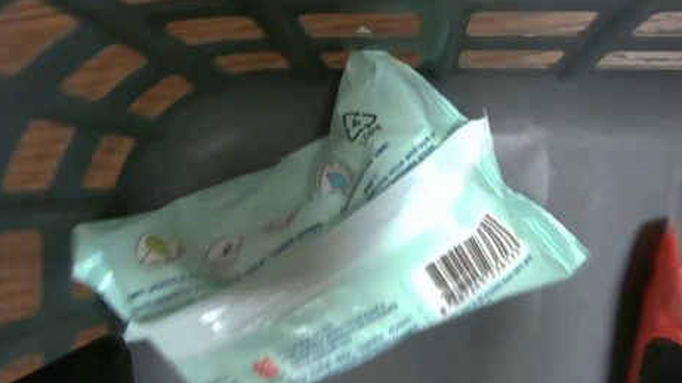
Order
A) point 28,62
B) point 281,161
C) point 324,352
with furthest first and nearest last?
point 281,161 → point 324,352 → point 28,62

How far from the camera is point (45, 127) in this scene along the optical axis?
115 mm

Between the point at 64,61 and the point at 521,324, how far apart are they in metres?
0.140

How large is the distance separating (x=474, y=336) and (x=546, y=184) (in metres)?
0.053

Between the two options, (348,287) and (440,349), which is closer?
(348,287)

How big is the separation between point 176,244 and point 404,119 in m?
0.071

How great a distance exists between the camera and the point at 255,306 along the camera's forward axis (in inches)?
4.68

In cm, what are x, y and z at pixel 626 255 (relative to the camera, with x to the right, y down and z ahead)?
(8.7, 1.9, 13.9)

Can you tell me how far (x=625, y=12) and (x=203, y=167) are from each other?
0.400 ft

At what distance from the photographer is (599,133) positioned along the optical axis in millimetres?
137

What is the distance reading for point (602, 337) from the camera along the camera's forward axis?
0.142 m

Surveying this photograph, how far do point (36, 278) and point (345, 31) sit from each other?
0.326 ft

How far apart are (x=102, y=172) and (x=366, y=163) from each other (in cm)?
7.6

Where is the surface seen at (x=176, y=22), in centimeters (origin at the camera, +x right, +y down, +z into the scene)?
(-3.5, -3.6, 10.5)

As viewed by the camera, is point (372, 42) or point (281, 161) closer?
point (372, 42)

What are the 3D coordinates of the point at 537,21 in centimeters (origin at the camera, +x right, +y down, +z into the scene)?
(4.1, -3.5, 9.6)

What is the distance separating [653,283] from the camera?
0.432 ft

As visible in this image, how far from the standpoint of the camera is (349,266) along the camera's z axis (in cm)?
11.6

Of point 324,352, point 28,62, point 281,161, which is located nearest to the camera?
point 28,62

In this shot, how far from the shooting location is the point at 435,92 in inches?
4.96

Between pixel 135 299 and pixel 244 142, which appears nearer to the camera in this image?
pixel 135 299

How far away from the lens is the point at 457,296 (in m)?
0.117

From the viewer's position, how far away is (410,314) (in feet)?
0.382
